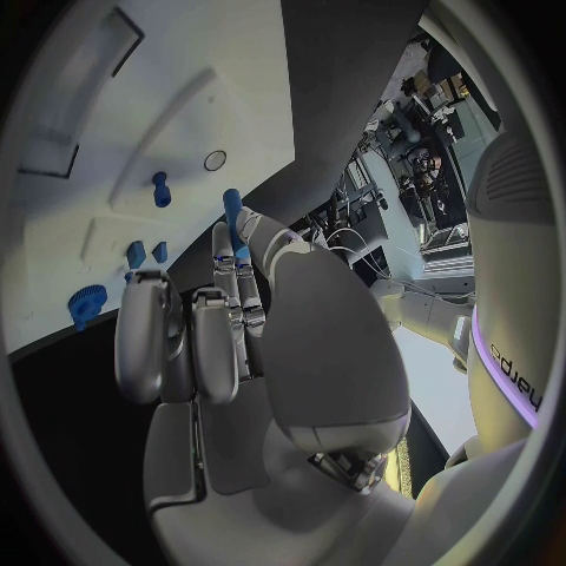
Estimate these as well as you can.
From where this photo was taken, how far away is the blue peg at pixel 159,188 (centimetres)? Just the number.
9.2
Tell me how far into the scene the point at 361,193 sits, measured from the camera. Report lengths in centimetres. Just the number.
124.1
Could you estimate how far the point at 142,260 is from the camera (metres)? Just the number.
0.135
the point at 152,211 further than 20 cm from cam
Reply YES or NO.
NO
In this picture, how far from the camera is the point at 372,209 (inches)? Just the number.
50.6
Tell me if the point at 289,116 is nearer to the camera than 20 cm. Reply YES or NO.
YES
